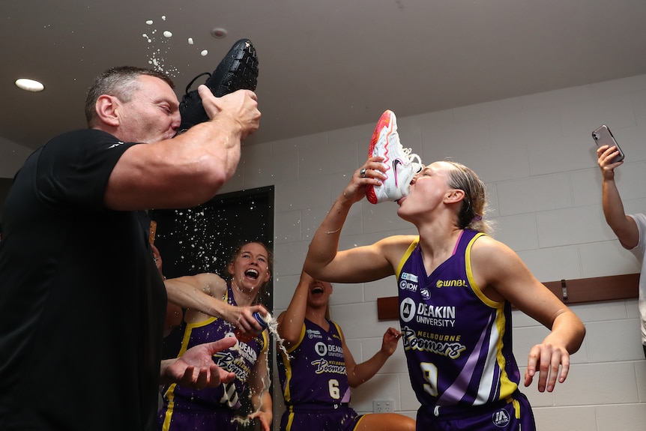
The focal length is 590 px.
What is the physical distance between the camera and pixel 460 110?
4559mm

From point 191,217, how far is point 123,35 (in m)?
2.02

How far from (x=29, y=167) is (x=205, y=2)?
2.39 metres

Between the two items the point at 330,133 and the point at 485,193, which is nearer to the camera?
the point at 485,193

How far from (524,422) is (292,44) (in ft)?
8.79

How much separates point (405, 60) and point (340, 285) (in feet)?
5.80

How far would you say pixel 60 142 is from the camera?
1.19m

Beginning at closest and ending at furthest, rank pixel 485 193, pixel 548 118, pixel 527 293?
pixel 527 293
pixel 485 193
pixel 548 118

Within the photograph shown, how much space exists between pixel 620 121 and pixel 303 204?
2.42m

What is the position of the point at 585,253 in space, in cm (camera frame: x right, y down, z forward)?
(176, 26, 394)

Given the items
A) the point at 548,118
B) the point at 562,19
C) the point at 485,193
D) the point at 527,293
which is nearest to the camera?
the point at 527,293

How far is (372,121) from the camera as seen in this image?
15.7 feet

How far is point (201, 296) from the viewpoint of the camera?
9.14ft

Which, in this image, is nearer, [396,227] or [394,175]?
[394,175]

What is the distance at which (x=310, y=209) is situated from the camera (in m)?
4.79

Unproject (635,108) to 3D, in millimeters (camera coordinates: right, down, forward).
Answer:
(2164, -741, 4059)

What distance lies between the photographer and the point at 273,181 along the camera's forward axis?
16.5 ft

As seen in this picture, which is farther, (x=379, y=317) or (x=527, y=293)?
(x=379, y=317)

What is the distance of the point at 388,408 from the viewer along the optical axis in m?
4.17

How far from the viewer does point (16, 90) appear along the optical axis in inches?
168

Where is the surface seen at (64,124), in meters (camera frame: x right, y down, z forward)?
(-2.12, -0.75, 4.80)

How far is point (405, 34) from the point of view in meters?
3.66

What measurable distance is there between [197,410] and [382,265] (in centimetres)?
149
